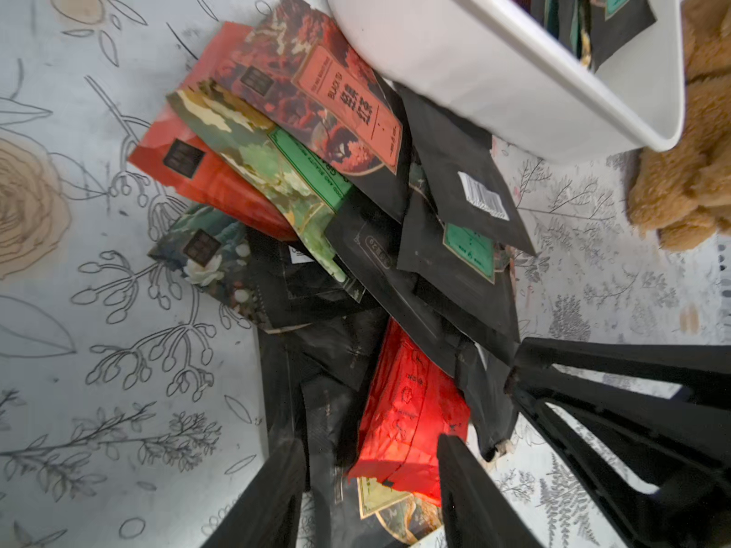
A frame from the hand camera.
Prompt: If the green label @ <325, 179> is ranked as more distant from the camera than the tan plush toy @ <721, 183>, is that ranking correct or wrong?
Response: Wrong.

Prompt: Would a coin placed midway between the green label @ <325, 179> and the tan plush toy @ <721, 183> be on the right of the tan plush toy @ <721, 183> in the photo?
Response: No.

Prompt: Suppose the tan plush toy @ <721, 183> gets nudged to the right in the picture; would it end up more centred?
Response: No.

